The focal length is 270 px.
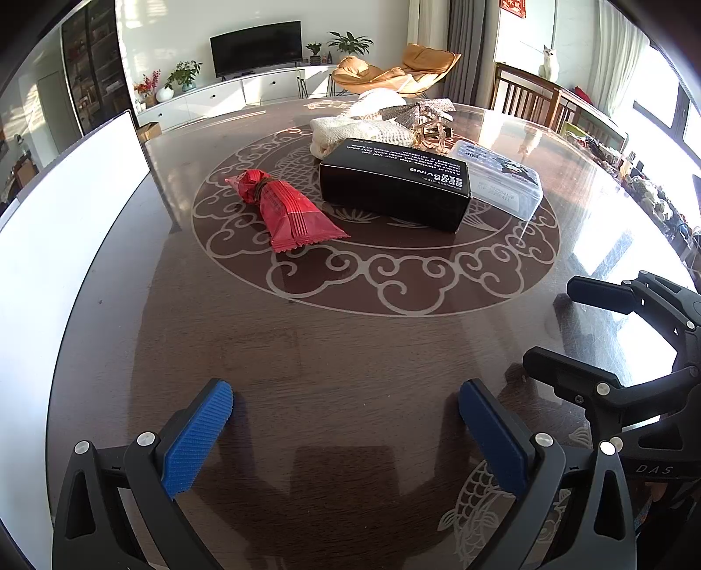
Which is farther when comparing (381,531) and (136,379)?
(136,379)

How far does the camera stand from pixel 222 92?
176.6 centimetres

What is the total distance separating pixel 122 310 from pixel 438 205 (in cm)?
21.9

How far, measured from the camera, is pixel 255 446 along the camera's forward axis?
97mm

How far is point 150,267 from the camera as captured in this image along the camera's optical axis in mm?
158

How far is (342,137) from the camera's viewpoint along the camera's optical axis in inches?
7.72

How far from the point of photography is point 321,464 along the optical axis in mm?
94

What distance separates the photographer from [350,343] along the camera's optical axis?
0.407 ft

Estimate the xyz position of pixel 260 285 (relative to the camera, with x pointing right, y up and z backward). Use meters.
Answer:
(-0.046, 0.010, -0.144)

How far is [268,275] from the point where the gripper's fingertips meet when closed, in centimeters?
6.8

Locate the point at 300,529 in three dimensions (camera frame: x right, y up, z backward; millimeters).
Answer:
(-17, -88, -77)

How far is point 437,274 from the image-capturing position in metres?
0.15

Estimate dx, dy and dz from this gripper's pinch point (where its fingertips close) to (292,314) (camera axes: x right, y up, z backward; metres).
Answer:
(-0.025, 0.030, -0.003)

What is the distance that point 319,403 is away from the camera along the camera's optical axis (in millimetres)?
109

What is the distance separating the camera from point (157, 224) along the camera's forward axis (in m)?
0.19

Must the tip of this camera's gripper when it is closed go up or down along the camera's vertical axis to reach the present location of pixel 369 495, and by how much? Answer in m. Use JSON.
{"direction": "down", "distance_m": 0.040}

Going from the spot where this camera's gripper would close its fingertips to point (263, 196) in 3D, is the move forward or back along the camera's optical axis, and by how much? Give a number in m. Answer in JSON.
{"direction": "forward", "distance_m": 0.027}

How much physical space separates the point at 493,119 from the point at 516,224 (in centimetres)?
43.6

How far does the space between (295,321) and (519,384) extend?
118 mm

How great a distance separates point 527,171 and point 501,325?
6.15 inches

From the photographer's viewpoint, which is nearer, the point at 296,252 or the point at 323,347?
the point at 323,347

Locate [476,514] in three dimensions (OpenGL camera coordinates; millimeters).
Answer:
(55, -88, -77)

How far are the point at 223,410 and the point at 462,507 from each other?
107 millimetres

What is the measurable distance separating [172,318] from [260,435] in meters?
0.09

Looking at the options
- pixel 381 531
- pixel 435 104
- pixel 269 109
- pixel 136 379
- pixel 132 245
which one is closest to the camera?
pixel 381 531

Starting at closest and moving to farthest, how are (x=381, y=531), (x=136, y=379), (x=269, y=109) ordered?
1. (x=381, y=531)
2. (x=136, y=379)
3. (x=269, y=109)

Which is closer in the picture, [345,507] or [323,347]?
[345,507]
